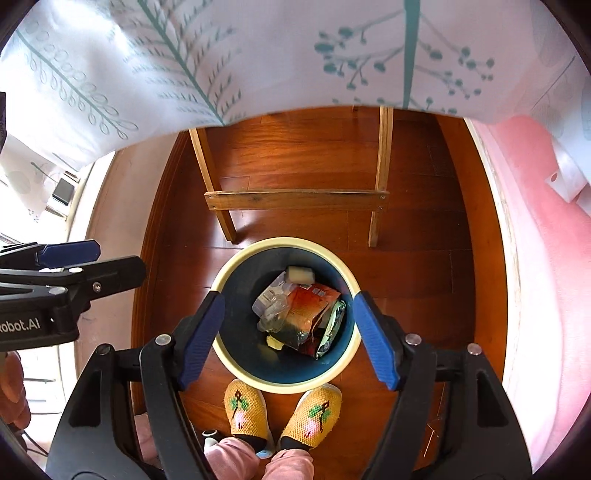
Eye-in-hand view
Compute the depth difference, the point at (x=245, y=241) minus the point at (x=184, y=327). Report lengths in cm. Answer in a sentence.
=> It's 54.3 cm farther away.
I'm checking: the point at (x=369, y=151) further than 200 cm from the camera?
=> no
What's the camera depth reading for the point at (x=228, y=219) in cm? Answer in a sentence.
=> The point at (x=228, y=219) sits about 57.9 cm away.
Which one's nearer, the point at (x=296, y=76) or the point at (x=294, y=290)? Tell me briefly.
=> Going with the point at (x=296, y=76).
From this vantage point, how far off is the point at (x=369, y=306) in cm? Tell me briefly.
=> Estimated at 9.5 cm.
